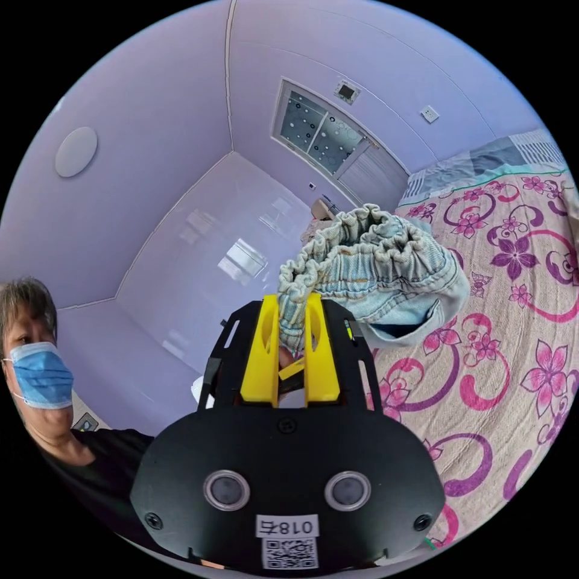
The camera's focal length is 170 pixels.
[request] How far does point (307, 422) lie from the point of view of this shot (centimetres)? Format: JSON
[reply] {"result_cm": 4.5}
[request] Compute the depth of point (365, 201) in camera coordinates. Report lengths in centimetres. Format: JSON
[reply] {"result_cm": 172.8}
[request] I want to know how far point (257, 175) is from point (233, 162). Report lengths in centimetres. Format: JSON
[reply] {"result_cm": 51.7}
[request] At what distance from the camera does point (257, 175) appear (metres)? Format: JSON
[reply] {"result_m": 2.401}
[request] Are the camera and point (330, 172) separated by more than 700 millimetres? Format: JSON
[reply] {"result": true}
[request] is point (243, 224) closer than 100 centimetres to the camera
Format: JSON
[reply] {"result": false}
